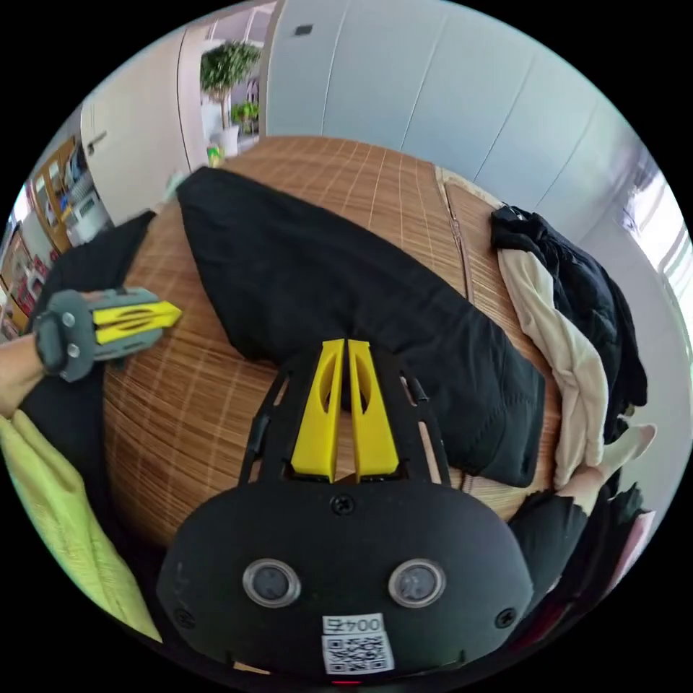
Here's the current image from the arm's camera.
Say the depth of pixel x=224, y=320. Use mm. Pixel x=224, y=320 sits about 244 mm away.
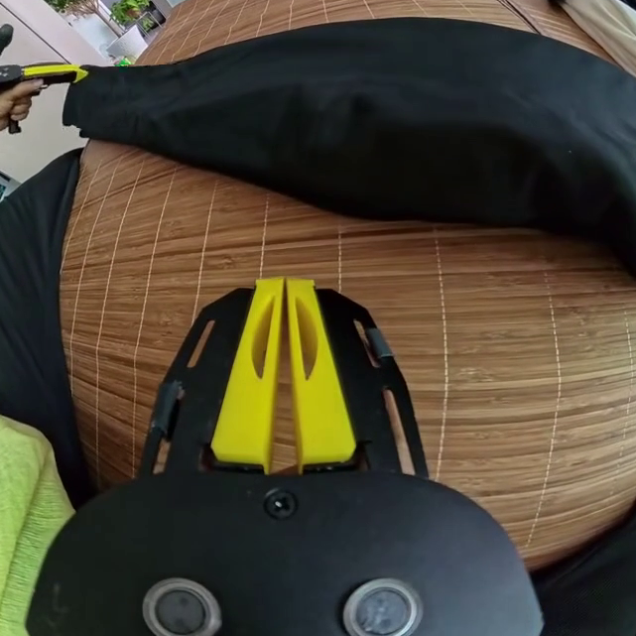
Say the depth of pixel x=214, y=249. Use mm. Pixel x=214, y=249 sits about 224 mm away.
